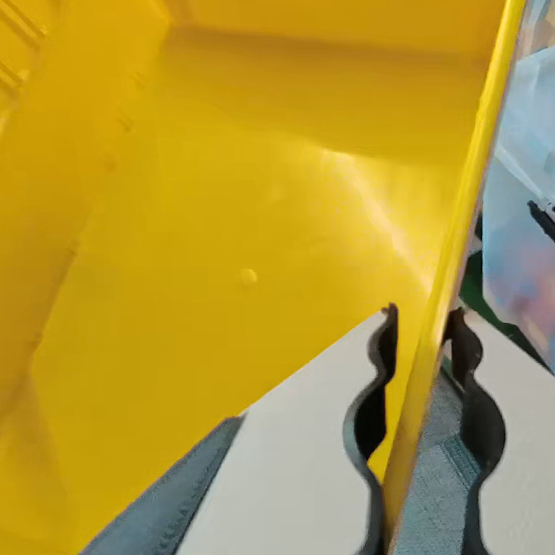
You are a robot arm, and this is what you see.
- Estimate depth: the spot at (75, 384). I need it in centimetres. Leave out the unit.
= 26.9
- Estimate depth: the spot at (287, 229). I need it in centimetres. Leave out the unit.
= 25.5
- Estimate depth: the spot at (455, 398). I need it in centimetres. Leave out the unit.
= 132.6
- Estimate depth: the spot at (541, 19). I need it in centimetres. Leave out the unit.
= 57.8
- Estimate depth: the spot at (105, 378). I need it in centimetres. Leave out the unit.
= 26.5
